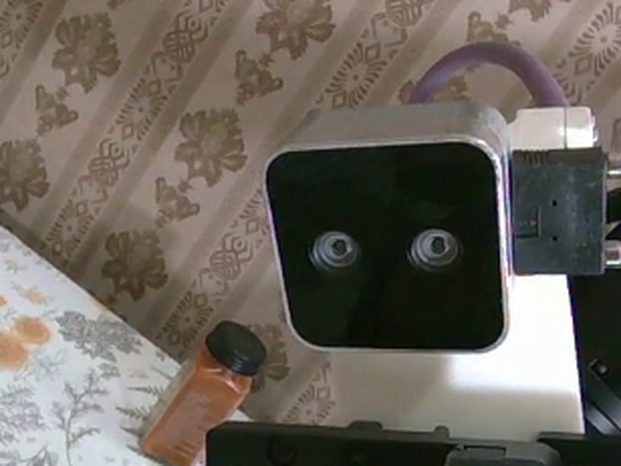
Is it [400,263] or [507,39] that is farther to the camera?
[507,39]

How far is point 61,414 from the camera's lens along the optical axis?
53.6cm

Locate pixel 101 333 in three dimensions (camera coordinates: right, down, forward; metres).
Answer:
(-0.172, 0.083, 0.646)

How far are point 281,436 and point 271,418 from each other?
0.586 metres

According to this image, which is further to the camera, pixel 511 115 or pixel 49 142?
pixel 49 142

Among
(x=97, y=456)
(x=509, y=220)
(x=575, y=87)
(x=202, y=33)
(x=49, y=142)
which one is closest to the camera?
(x=509, y=220)

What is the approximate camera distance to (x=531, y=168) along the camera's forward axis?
13.4 centimetres

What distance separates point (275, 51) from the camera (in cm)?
66.6

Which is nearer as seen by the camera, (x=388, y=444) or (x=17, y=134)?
(x=388, y=444)

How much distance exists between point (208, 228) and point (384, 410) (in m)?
0.549

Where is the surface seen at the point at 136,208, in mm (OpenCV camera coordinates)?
(-160, -22, 721)

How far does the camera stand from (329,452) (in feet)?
0.510

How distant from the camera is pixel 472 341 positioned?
14.7 centimetres

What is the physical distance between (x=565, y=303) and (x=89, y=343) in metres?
0.526

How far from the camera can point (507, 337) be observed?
0.479ft

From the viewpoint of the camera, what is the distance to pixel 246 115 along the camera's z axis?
0.682 metres

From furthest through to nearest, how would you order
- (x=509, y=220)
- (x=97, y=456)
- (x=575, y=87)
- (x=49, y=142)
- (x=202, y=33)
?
(x=49, y=142) > (x=202, y=33) > (x=575, y=87) > (x=97, y=456) > (x=509, y=220)

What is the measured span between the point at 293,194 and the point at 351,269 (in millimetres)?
18

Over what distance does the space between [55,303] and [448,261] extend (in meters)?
0.554

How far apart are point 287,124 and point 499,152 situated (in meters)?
0.552

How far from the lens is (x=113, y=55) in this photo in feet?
2.289

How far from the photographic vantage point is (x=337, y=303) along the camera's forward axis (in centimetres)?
15.1

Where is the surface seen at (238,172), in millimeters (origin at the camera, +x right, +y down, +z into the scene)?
(-63, -53, 693)
